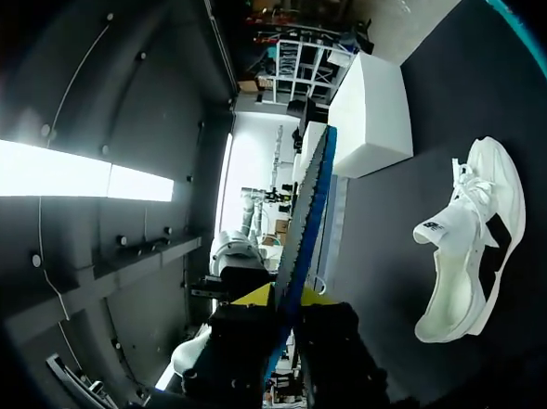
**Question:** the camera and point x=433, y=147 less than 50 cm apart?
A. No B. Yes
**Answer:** B

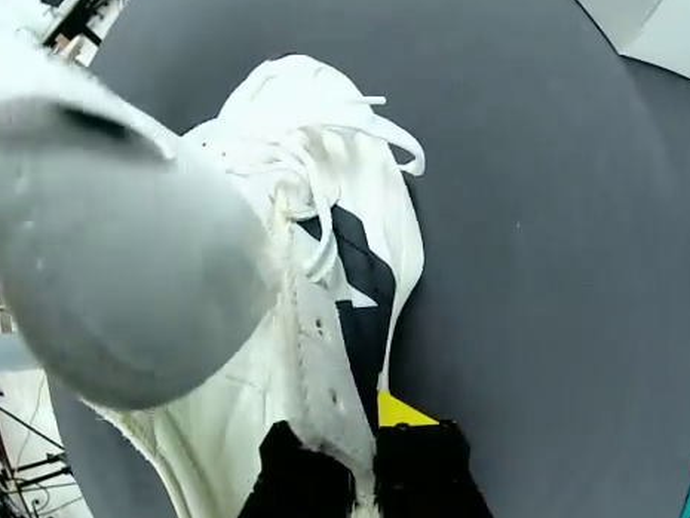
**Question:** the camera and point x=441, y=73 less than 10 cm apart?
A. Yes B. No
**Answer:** B

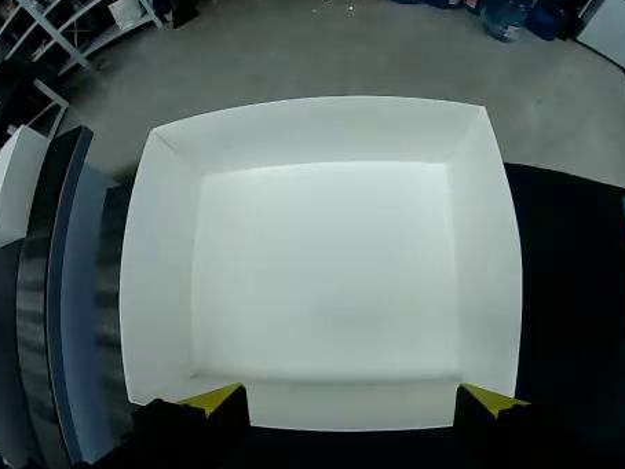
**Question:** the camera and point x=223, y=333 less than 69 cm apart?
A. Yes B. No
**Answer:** A

